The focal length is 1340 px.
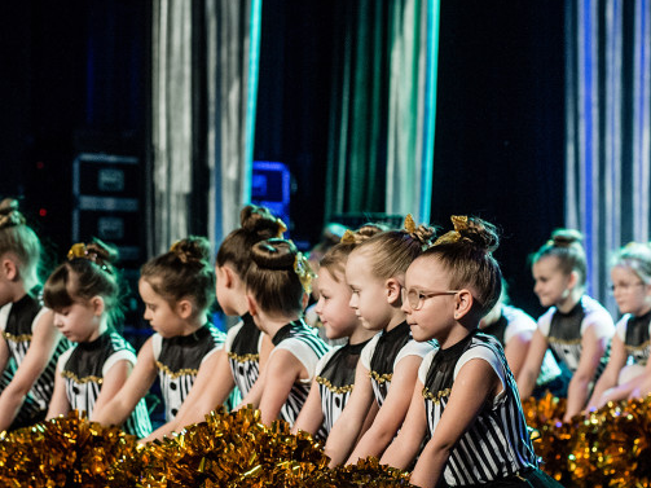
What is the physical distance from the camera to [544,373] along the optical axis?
5835mm

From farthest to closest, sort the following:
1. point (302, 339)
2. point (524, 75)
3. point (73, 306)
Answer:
point (524, 75) > point (73, 306) > point (302, 339)

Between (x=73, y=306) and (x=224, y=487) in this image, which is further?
(x=73, y=306)

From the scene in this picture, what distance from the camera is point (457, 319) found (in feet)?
9.96

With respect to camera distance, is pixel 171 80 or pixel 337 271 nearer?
pixel 337 271

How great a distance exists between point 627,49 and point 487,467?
5824 millimetres

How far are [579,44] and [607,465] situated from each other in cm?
407

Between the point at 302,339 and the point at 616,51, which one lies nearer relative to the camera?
the point at 302,339

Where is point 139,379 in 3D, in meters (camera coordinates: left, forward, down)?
(0.61, 4.35, 0.44)

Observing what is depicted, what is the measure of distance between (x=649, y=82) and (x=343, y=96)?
6.32 ft

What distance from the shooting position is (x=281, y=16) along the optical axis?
8.84m

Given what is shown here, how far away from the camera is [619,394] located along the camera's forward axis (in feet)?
18.2

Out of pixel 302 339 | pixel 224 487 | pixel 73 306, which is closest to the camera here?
pixel 224 487

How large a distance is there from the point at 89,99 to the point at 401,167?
203 cm

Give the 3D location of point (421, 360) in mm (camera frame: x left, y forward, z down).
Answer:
(-227, 3156, 276)

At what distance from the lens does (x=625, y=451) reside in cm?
493

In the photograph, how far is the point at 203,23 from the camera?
722 cm

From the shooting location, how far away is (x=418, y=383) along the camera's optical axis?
3.10m

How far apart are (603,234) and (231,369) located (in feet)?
15.8

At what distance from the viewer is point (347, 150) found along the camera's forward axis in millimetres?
8517

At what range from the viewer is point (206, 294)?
172 inches

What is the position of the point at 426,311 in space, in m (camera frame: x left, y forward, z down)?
(-0.23, 3.03, 0.15)

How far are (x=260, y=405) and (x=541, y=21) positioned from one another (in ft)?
19.6
